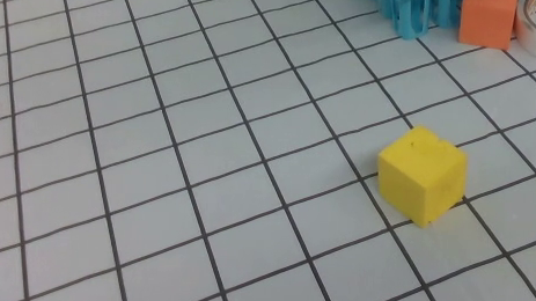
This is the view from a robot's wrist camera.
Prompt: I want to know how far the yellow cube is from the camera. I need it in centimeters.
Response: 37.4

Prompt: Is the breadth of the yellow cube smaller than 10 cm? Return a boolean.
Response: true

